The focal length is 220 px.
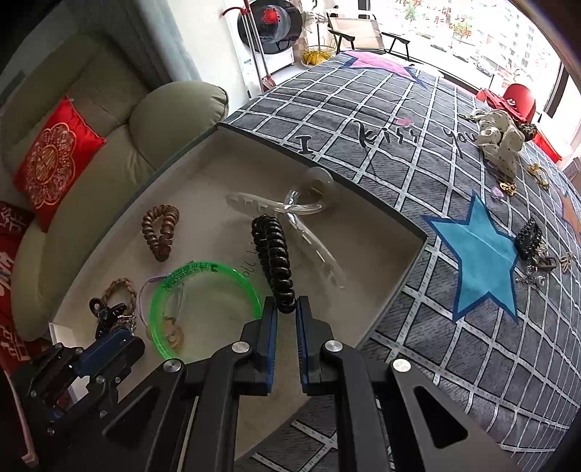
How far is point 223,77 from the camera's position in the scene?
0.804 m

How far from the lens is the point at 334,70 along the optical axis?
288 mm

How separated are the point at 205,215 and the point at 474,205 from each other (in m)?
0.253

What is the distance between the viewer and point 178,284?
5.76 inches

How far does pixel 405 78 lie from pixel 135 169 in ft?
1.869

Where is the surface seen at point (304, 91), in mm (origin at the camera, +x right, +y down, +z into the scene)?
(29, -219, 256)

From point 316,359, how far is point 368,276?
8.3 cm

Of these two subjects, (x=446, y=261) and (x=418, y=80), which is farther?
(x=418, y=80)

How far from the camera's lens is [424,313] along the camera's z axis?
0.130 metres

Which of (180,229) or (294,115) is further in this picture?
(294,115)

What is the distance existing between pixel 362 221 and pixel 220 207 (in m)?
0.114

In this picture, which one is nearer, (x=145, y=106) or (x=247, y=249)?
(x=247, y=249)

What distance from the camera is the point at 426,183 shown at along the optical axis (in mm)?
171

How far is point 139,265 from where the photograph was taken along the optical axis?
0.169m

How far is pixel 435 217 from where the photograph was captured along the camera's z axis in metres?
0.157

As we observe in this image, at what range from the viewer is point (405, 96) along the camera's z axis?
0.786 feet

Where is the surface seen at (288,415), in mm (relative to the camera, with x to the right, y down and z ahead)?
(2, 86, 91)
